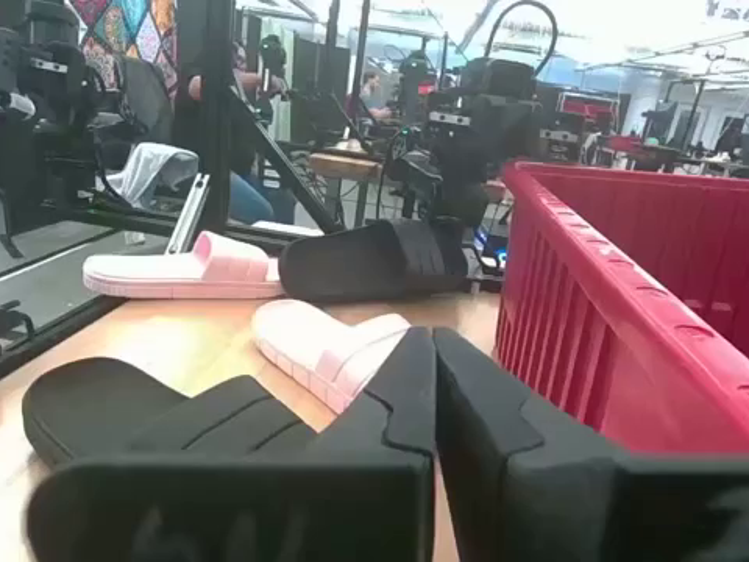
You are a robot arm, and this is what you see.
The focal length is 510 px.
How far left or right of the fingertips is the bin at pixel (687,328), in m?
Right: 0.073 m
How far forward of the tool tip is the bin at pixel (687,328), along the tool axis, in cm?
2.8 cm
